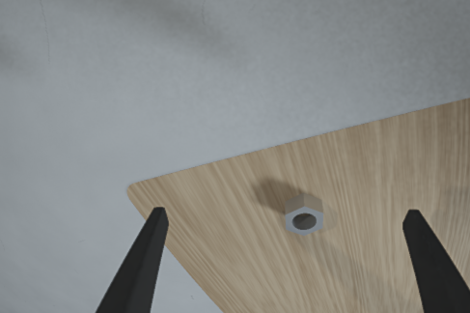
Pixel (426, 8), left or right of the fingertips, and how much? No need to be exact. Right: 5 centimetres.
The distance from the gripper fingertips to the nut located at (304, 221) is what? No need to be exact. 6 centimetres.
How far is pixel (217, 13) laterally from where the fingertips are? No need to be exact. Left: 3 centimetres.
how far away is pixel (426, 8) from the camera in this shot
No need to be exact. 10 centimetres.
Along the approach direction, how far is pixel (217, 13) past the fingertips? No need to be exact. 5 centimetres.
